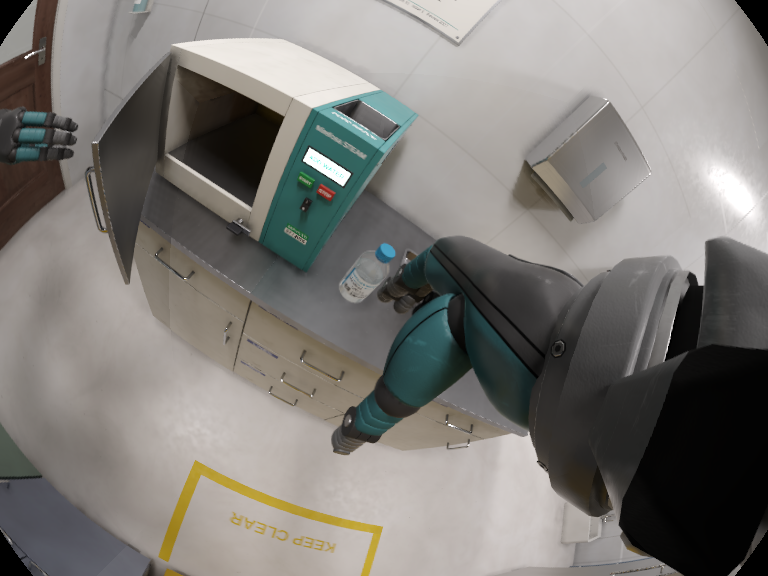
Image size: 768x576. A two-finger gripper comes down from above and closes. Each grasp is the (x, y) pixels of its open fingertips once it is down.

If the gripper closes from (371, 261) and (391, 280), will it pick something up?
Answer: No

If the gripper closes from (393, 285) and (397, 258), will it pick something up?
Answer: No

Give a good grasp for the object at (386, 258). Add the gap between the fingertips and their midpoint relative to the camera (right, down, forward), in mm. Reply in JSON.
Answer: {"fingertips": [[370, 249], [390, 267]], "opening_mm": 59, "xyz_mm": [-8, -64, 593]}

